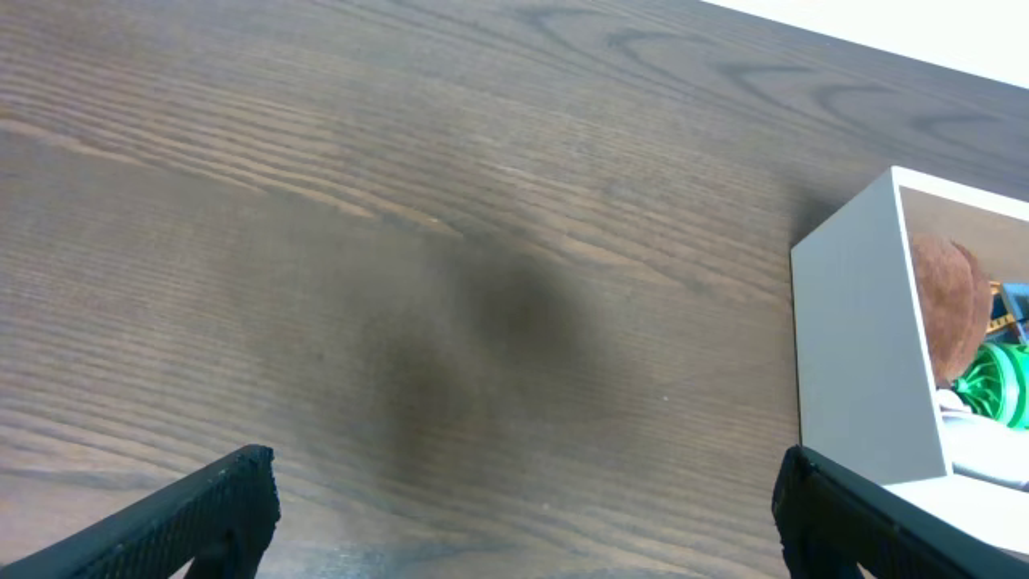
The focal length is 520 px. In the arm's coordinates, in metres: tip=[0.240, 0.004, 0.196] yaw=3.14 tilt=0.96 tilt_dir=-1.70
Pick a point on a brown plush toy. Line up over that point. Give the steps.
Brown plush toy: at (955, 298)
Where the gripper would land: (446, 535)
Offset right in the picture ~ 0.278 m
Offset up in the picture ~ 0.121 m
Picture right, in the arm's axes = (cos(yaw), sin(yaw)) = (cos(3.14), sin(3.14)) = (-1.000, 0.002)
Picture up, in the arm's axes = (-sin(yaw), cos(yaw)) = (-0.002, -1.000)
Move = offset right * picture right + offset up * picture up = 0.278 * (-1.000, 0.002) + 0.121 * (-0.002, -1.000) = (-0.278, -0.120) m
Goal = tip + move = (0.240, 0.004) + (-0.278, -0.120) = (-0.038, -0.116) m
Distance to move = sqrt((-0.278)**2 + (-0.120)**2) = 0.303 m
Already lined up (within 0.02 m)? 0.303 >= 0.02, so no
